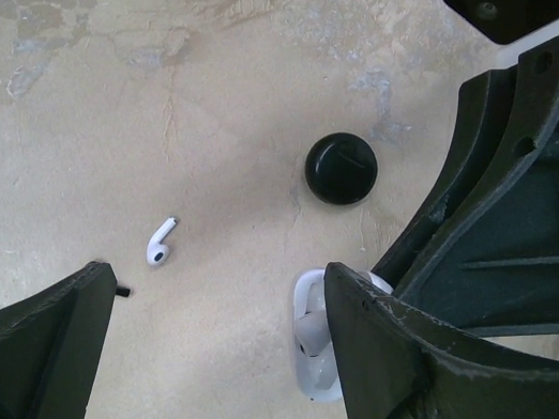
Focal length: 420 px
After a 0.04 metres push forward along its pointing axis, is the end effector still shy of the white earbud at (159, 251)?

yes

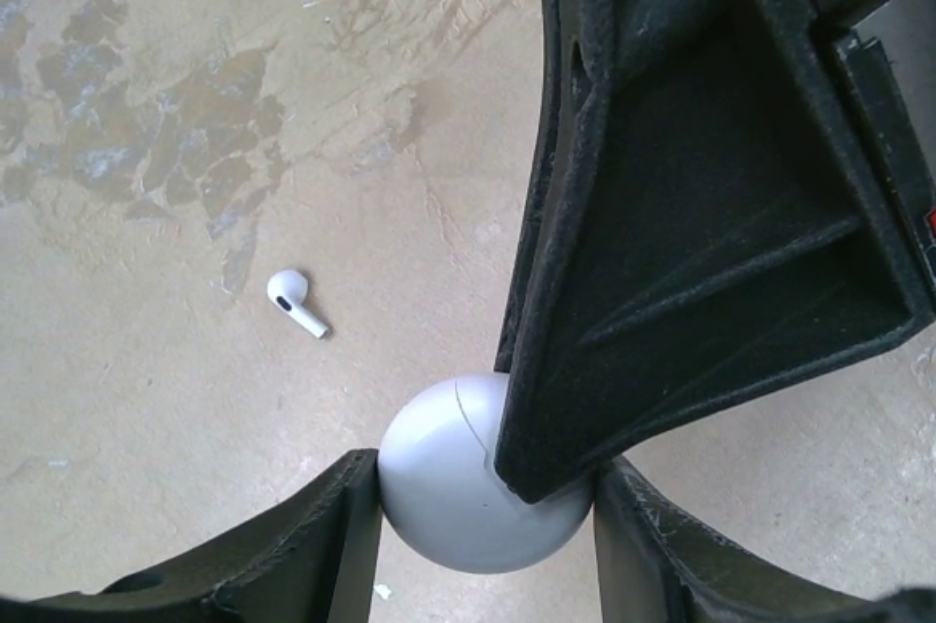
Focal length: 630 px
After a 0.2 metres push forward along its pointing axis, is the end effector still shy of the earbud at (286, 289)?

no

